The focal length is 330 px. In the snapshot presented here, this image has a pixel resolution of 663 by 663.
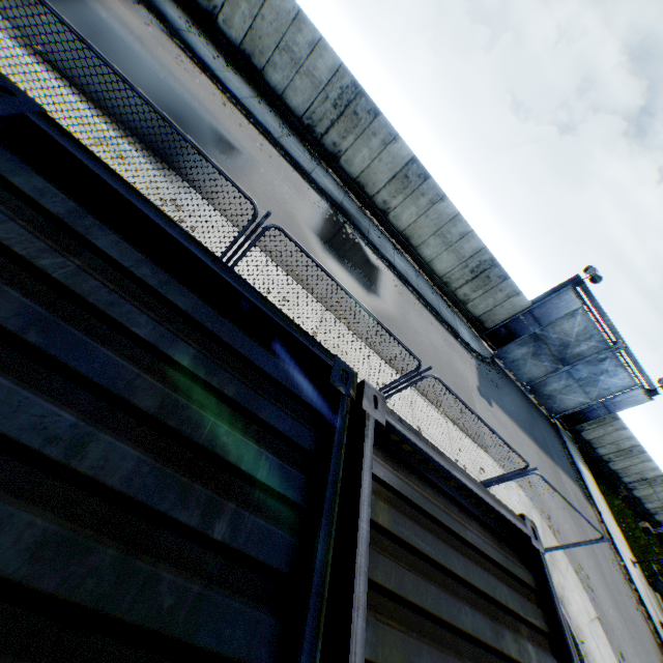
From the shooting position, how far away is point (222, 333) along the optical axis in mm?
1910

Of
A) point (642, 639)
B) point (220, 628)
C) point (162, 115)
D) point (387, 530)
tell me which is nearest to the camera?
point (220, 628)

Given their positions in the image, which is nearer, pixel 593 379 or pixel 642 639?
pixel 642 639

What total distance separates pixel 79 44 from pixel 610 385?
99.2 feet

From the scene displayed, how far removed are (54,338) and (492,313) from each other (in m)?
21.8

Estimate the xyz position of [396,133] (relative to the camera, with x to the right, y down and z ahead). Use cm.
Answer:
(300, -918, 1534)

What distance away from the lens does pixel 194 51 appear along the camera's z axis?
39.9 ft

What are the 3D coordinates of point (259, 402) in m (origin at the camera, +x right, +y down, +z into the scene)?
(-0.40, 0.39, 1.83)

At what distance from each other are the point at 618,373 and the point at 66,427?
2826 cm

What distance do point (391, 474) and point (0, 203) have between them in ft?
8.45

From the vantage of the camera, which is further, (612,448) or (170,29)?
(612,448)

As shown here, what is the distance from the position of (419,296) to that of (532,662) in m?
15.3

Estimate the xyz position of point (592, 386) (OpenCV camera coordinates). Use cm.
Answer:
(1757, 374, 2236)

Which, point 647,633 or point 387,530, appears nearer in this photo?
point 387,530

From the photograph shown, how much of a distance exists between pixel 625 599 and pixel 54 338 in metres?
22.7

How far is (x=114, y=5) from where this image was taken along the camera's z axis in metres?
10.0

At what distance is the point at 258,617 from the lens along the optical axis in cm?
127

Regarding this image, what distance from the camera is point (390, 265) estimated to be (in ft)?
52.5

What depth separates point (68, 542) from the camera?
3.34 ft

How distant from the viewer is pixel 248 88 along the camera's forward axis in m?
14.3

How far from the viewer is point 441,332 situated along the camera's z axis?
53.8ft

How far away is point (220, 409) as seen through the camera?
166 centimetres

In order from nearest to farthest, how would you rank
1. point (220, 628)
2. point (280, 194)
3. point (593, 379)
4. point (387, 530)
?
point (220, 628)
point (387, 530)
point (280, 194)
point (593, 379)
